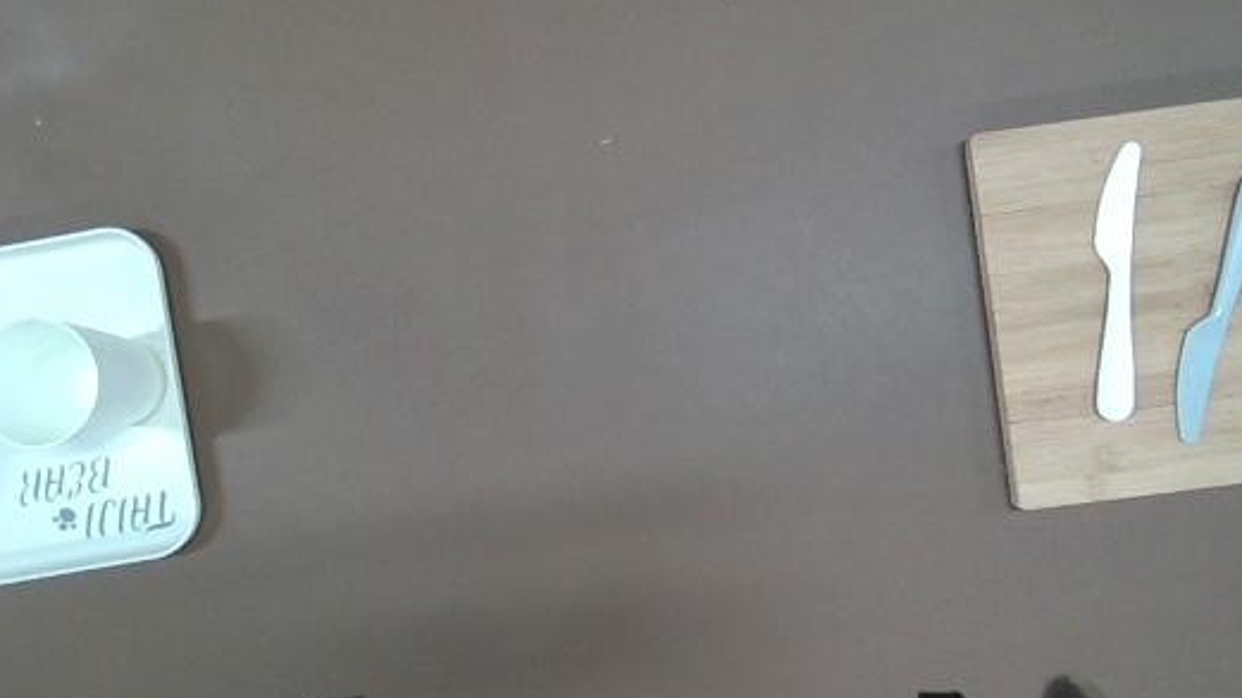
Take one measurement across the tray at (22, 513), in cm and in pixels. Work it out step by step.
True size ~ 22.1 cm
Opposite edges: (20, 243), (72, 570)
Size in the image = sqrt((72 - 20)**2 + (570 - 243)**2) = 331 px
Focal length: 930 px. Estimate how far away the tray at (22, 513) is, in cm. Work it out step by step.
Depth = focal length * true size / size in the image = 930 * 22.1 / 331 = 62.1 cm
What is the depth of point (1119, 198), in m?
0.570
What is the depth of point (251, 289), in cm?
60.7
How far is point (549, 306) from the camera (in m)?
0.599
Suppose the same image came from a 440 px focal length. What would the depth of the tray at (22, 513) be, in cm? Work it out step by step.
Depth = focal length * true size / size in the image = 440 * 22.1 / 331 = 29.4 cm
